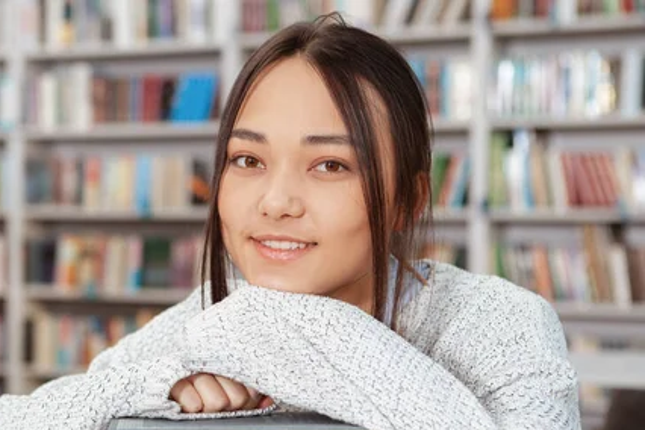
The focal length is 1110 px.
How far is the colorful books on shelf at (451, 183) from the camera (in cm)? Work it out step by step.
Edge pixels: (450, 152), (450, 208)
True size ≈ 21.5 cm
Apparent size = 208 - 152 = 56 px
Distance from the camera = focal length · true size / apparent size = 1110 · 21.5 / 56 = 426.2 cm
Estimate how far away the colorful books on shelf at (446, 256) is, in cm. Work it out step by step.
Edge pixels: (424, 245), (466, 257)
True size ≈ 17.3 cm
Apparent size = √((466 - 424)² + (257 - 245)²) = 44 px
Distance from the camera = focal length · true size / apparent size = 1110 · 17.3 / 44 = 436.4 cm
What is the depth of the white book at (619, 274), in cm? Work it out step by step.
Edge pixels: (615, 243), (623, 306)
True size ≈ 23.5 cm
Apparent size = √((623 - 615)² + (306 - 243)²) = 64 px
Distance from the camera = focal length · true size / apparent size = 1110 · 23.5 / 64 = 407.6 cm
